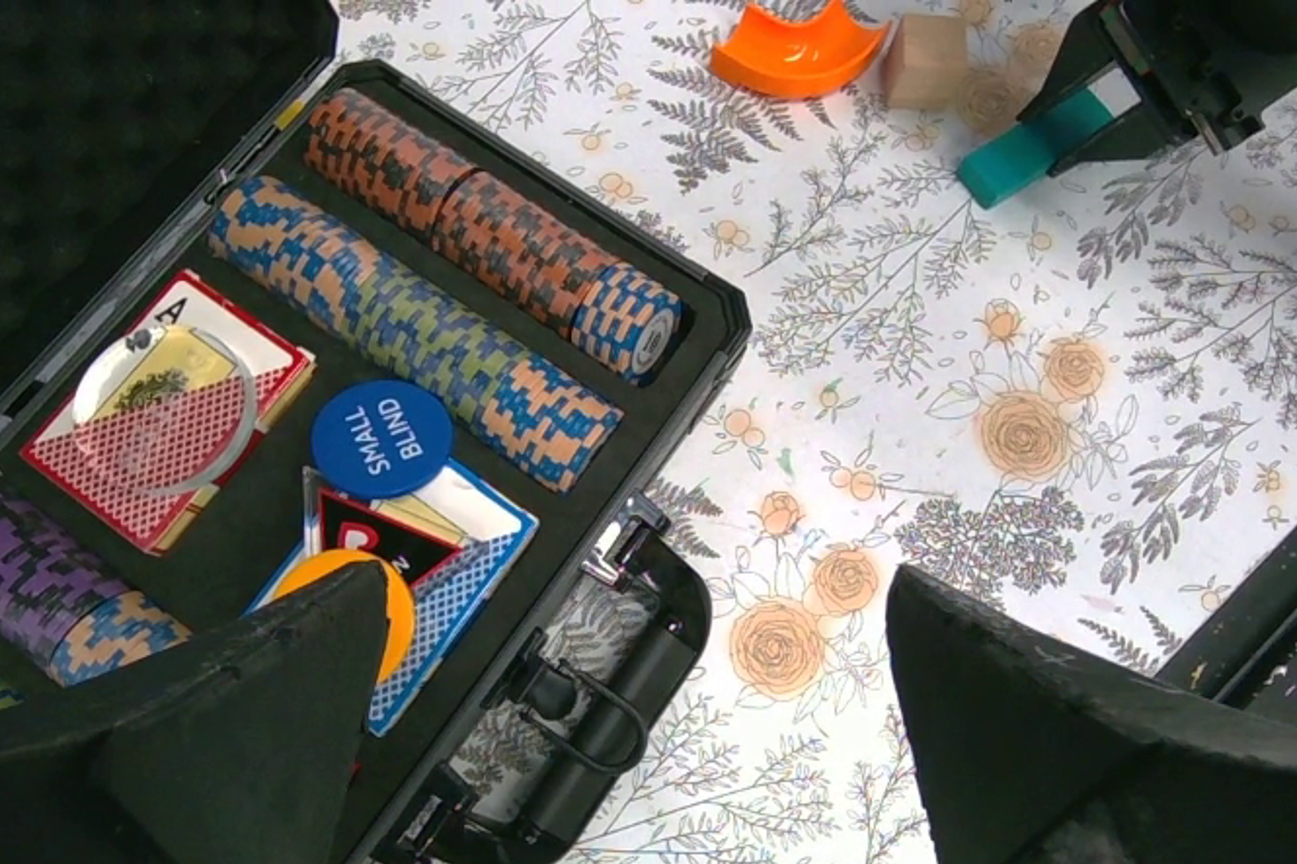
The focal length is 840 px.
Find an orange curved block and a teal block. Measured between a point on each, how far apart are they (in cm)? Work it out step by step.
Orange curved block: at (790, 59), depth ≈ 40.1 cm
Teal block: at (1013, 160), depth ≈ 39.1 cm
Difference in the image plane ≈ 11.5 cm
Depth difference = 40.1 - 39.1 = 1.0 cm
Straight-line distance = √(difference in the image plane² + depth difference²) = √(11.5² + 1.0²) = 11.5 cm
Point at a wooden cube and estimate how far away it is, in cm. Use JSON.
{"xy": [921, 69], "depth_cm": 38.5}
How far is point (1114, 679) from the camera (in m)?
0.092
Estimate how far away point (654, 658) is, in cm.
32.7
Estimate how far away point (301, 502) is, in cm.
30.7
